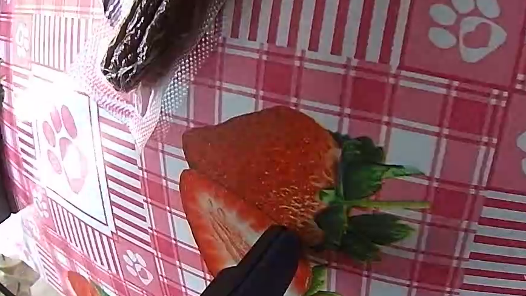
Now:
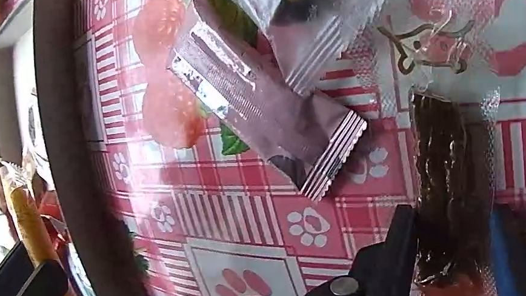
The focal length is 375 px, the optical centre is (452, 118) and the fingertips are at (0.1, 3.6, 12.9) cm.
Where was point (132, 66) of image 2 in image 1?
out of view
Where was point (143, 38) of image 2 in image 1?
out of view
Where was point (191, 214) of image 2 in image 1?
[40, 37]
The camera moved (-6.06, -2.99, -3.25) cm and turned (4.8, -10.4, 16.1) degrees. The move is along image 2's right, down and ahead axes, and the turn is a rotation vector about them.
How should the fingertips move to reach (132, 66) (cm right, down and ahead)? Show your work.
Match in image 1: out of view, so can't triangulate
Estimated depth ≈ 17.2 cm
Right of the camera ≈ -20.4 cm
Down from the camera ≈ -3.3 cm
From the fingertips = (right, down, depth) − fingertips = (-20.4, -3.3, 17.2) − (0.1, 3.6, 12.9) = (-20.5, -6.9, 4.3) cm
Between the fingers? no
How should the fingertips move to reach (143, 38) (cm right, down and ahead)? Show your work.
Match in image 1: out of view, so can't triangulate
Estimated depth ≈ 16.9 cm
Right of the camera ≈ -19.1 cm
Down from the camera ≈ -4.9 cm
From the fingertips = (right, down, depth) − fingertips = (-19.1, -4.9, 16.9) − (0.1, 3.6, 12.9) = (-19.2, -8.5, 4.0) cm
Between the fingers? no
